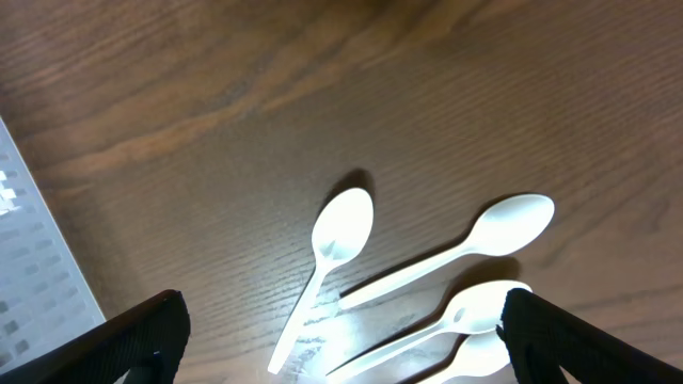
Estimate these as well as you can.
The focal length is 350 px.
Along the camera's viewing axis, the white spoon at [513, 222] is 0.243 m out.
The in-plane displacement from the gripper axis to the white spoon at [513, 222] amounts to 0.123 m to the right and 0.050 m down.
